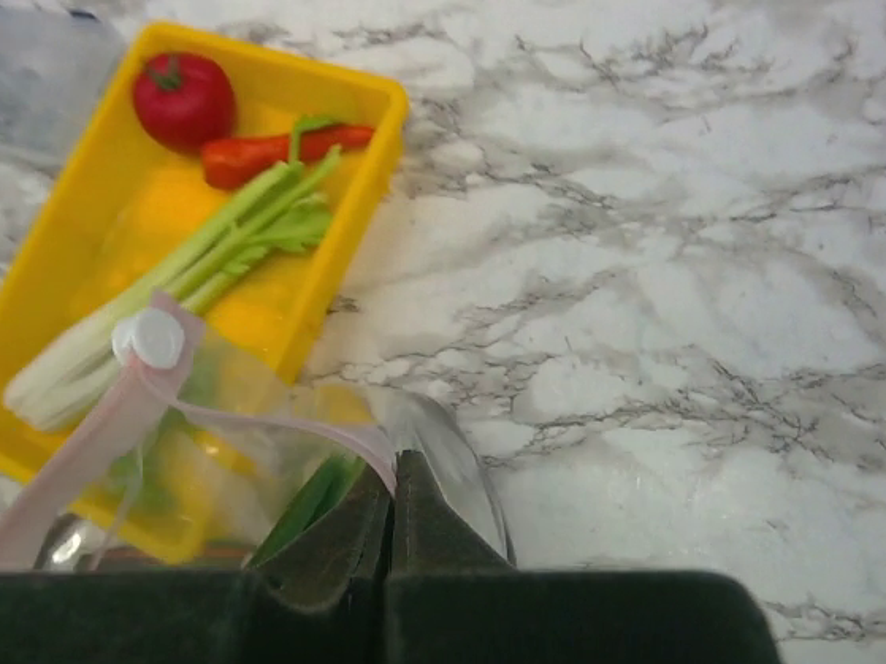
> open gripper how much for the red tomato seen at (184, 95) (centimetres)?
7.9 cm
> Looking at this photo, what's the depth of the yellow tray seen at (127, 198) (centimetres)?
53.6 cm
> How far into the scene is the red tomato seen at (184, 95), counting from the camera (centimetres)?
48.2 cm
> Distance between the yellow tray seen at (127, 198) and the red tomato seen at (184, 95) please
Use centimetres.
11.0 cm
